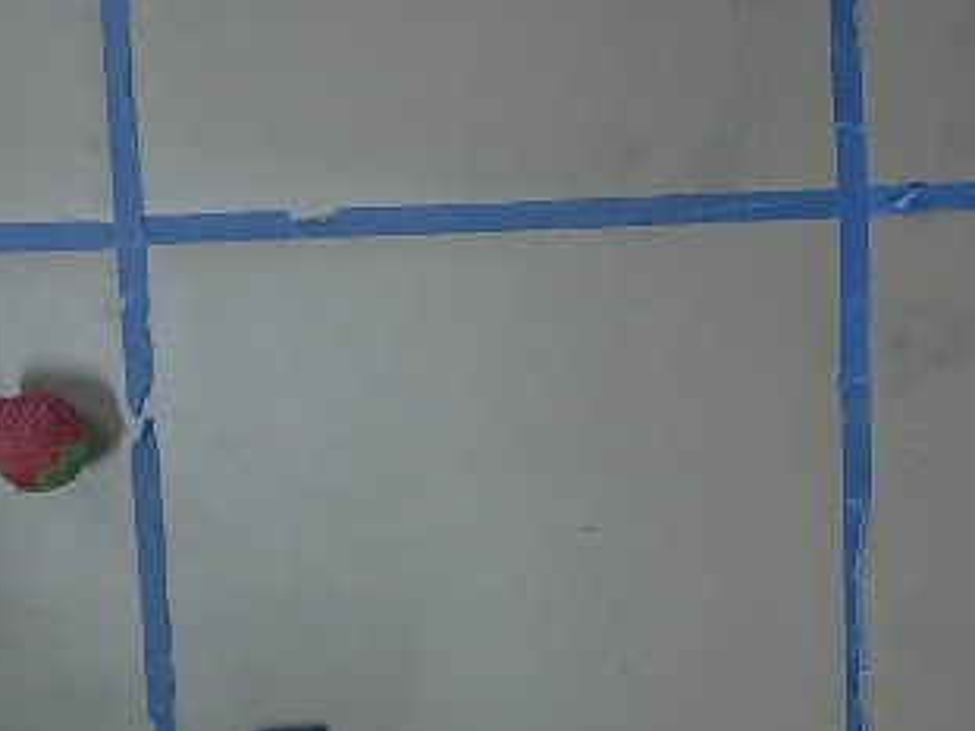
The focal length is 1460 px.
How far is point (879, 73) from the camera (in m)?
0.481
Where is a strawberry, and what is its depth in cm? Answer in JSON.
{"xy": [29, 434], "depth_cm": 47.0}
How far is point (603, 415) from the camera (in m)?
0.495
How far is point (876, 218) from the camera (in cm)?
48.6
